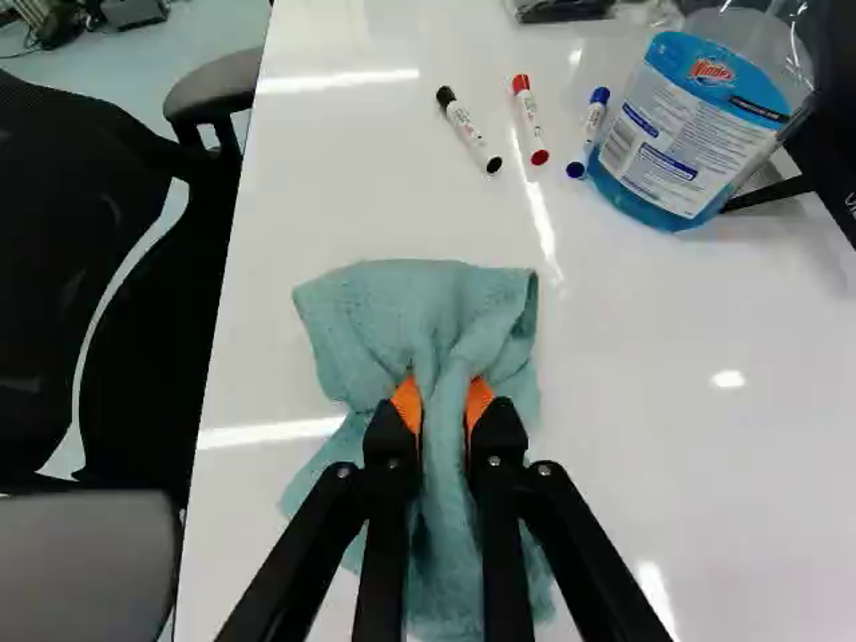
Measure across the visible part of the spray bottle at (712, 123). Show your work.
Actual size ≈ 10.4 cm
Endpoints: (640, 62), (761, 165)
Apparent size = sqrt((761 - 640)^2 + (165 - 62)^2) = 159 px
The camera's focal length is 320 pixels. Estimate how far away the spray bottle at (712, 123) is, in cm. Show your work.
Distance from the camera = focal length * actual size / apparent size = 320 * 10.4 / 159 = 20.9 cm
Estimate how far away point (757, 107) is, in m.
0.17
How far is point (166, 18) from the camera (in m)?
1.98
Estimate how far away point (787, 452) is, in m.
0.20
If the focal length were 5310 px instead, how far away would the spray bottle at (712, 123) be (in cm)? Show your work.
Distance from the camera = focal length * actual size / apparent size = 5310 * 10.4 / 159 = 347.3 cm
